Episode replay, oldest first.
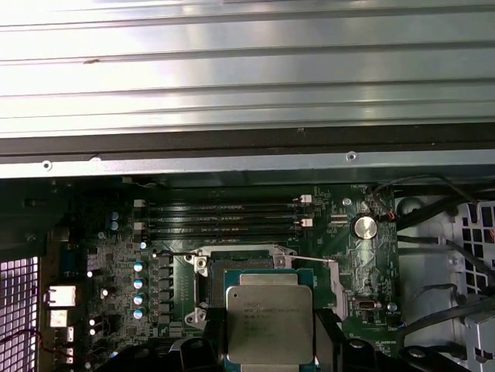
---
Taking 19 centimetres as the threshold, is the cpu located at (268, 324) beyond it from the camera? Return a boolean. false
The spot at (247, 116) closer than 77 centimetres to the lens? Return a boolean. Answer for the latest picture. true
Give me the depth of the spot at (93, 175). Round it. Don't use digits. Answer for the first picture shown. fourteen centimetres
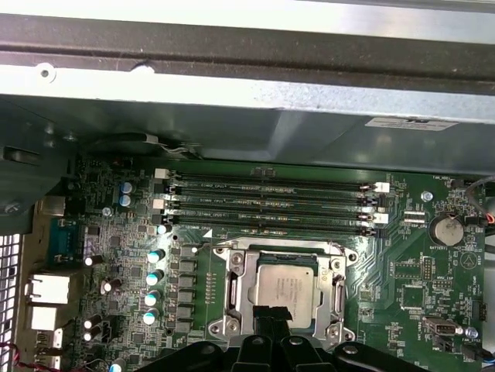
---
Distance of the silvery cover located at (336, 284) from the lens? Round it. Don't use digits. twenty-one centimetres
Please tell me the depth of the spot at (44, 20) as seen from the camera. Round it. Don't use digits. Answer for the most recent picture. seven centimetres
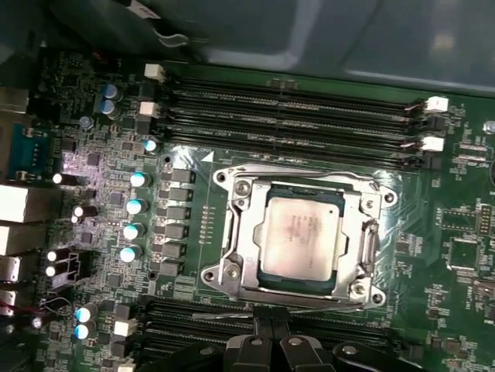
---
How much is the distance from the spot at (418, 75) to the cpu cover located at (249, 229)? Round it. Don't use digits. twelve centimetres
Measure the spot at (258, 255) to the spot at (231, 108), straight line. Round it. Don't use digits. eight centimetres
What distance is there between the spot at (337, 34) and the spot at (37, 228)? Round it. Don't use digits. eighteen centimetres
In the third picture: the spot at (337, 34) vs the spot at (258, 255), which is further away the spot at (258, 255)
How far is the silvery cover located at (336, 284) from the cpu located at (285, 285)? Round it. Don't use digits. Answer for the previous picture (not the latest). four centimetres
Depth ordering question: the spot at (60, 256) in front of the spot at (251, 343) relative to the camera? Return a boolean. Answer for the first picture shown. false
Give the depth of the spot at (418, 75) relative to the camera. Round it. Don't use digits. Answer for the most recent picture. sixteen centimetres
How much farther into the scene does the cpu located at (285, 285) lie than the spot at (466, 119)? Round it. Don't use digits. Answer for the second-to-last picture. fourteen centimetres
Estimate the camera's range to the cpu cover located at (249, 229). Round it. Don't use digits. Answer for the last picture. seventeen centimetres
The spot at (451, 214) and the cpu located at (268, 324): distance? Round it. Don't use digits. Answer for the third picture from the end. twenty-four centimetres
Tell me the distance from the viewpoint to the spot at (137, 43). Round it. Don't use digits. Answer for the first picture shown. thirty-two centimetres
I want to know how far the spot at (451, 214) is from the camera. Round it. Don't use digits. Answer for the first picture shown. twenty-nine centimetres
